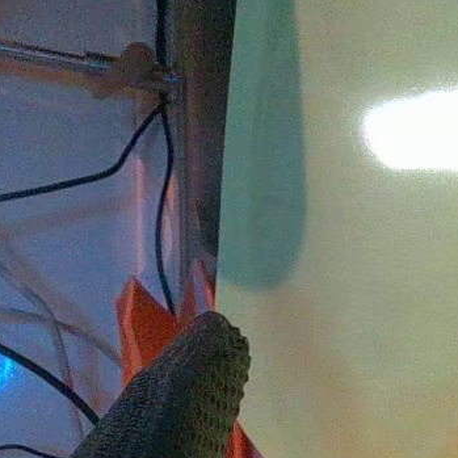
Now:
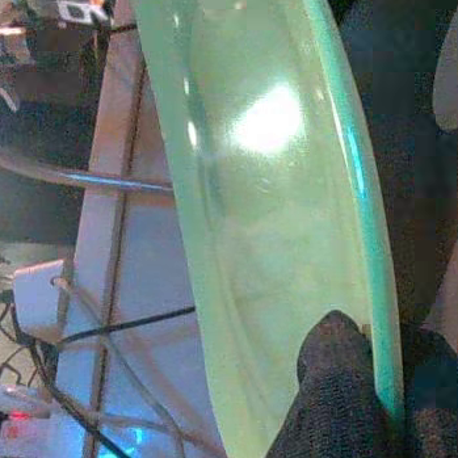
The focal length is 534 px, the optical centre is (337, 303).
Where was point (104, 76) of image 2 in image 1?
out of view
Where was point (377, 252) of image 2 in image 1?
moved
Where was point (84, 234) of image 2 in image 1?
out of view
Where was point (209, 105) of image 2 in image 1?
out of view
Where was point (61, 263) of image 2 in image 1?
out of view
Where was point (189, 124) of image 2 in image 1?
out of view
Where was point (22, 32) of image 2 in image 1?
out of view
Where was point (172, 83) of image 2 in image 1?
out of view
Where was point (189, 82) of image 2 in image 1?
out of view
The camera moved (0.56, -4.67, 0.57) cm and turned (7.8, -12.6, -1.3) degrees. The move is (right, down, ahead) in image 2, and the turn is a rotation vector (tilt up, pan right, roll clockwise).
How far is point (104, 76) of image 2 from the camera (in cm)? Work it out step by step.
Match in image 1: out of view, so can't triangulate
Estimated depth ≈ 61.4 cm
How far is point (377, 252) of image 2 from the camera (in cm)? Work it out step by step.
Match in image 1: it moved, so can't triangulate
Estimated depth ≈ 7.6 cm
